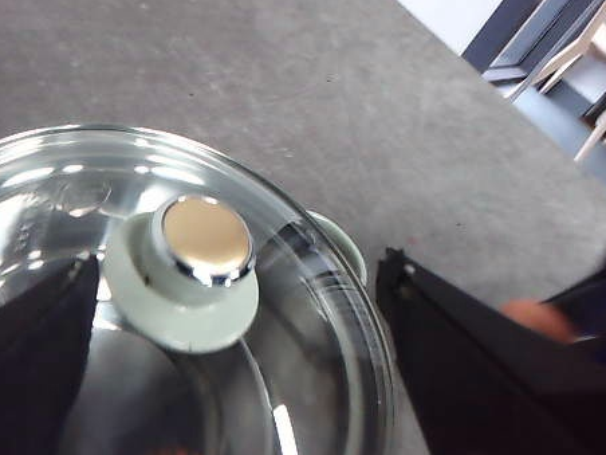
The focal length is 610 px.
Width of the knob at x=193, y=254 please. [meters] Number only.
0.060
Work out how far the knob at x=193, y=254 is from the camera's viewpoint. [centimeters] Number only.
24.4
